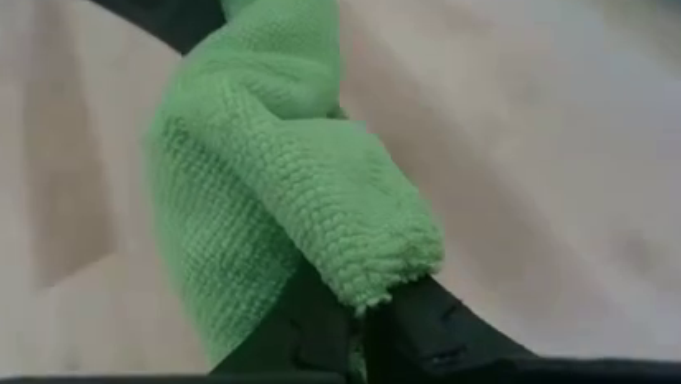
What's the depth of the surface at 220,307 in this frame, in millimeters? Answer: It's roughly 109 millimeters from the lens.
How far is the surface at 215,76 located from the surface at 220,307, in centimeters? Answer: roughly 4.8 centimeters
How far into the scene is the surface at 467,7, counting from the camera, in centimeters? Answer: About 29.5 centimeters from the camera.
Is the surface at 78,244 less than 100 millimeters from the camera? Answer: No.
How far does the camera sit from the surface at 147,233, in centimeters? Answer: Estimated at 25.9 centimeters.
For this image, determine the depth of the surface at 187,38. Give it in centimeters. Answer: It's 17.2 centimeters away.
